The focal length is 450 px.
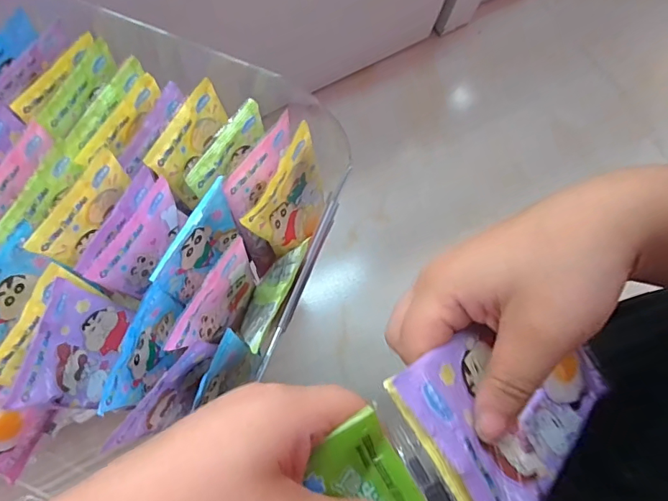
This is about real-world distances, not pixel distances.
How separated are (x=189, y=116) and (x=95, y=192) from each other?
0.085 meters

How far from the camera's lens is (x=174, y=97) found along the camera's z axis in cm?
31.9

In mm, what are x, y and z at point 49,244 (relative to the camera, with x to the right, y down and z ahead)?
(-178, -4, 263)

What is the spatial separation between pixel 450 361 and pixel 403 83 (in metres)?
0.636

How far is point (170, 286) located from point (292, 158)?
0.118 meters

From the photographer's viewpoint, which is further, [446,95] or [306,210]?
[446,95]

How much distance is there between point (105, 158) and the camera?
0.908 feet

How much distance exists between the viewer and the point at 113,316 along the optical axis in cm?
29.1

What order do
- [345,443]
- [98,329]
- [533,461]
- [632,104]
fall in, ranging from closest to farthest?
[345,443] < [533,461] < [98,329] < [632,104]

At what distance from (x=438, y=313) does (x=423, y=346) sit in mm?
16

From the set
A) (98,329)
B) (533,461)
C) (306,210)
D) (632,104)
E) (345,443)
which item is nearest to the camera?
(345,443)

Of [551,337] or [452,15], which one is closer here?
[551,337]

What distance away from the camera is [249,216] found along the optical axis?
11.27 inches

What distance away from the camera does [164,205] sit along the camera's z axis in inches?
11.43

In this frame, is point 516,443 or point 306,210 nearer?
point 516,443

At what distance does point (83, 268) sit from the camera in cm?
26.2

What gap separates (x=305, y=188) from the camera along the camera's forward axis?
338 mm

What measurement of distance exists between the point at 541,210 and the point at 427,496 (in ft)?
0.397

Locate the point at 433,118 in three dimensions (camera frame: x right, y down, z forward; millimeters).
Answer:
(153, -207, 730)

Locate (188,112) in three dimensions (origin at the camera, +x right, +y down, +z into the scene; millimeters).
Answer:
(-105, -99, 311)

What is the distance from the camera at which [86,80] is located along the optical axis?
306mm

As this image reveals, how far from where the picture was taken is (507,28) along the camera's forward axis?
786mm

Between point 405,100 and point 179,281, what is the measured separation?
1.816 ft
